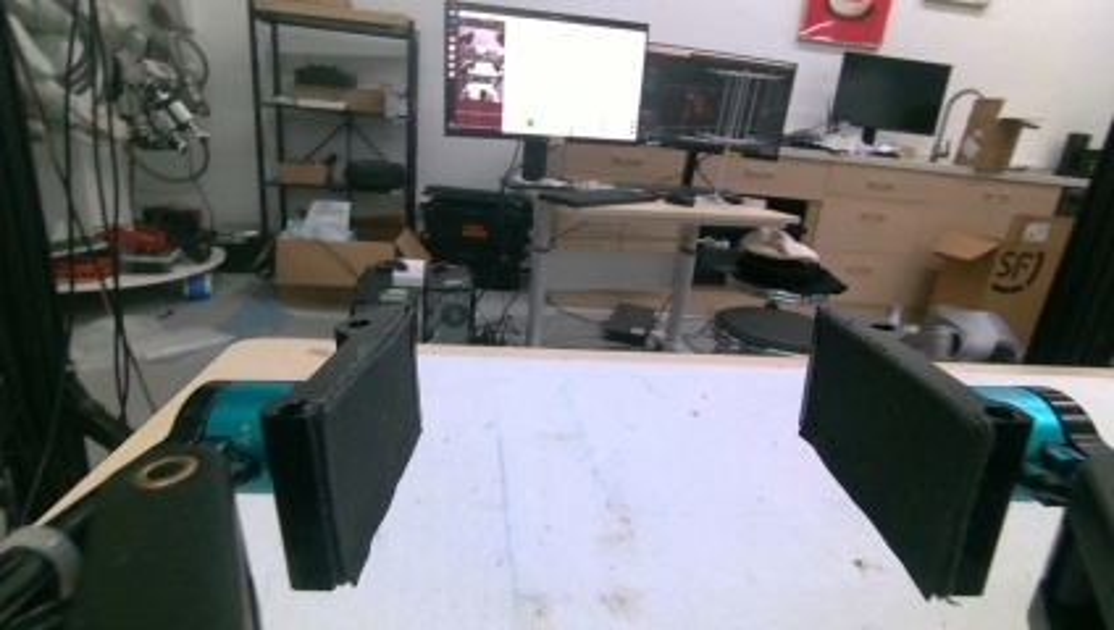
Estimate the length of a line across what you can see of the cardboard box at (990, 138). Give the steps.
Actual span ≈ 25.9 cm
Opposite edges: (968, 124), (1012, 153)
Span in pixels = √((1012 − 968)² + (153 − 124)²) = 53 px
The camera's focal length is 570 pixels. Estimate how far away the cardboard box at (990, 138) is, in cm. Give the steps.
Depth = focal length × actual span / span in pixels = 570 × 25.9 / 53 = 278.5 cm
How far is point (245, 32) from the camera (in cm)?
285.8
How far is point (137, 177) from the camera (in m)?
2.860
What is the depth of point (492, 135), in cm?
175.3
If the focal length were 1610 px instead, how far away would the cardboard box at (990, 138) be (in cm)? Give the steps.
Depth = focal length × actual span / span in pixels = 1610 × 25.9 / 53 = 786.8 cm
